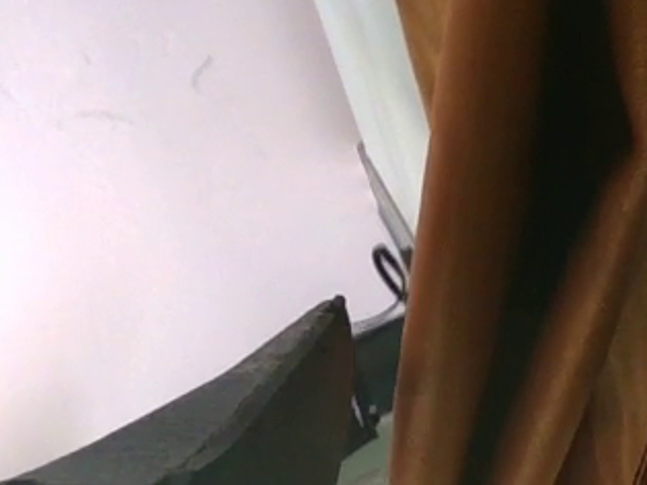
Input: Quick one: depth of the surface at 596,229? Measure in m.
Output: Approx. 0.118 metres
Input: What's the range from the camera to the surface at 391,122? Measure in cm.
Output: Approx. 51.5 centimetres
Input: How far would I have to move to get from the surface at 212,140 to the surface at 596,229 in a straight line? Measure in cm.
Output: Approx. 78.1 centimetres
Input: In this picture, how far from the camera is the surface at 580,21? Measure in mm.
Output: Approx. 110 millimetres
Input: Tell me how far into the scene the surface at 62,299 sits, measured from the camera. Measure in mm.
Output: Approx. 929 millimetres
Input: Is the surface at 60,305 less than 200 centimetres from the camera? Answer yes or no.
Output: Yes
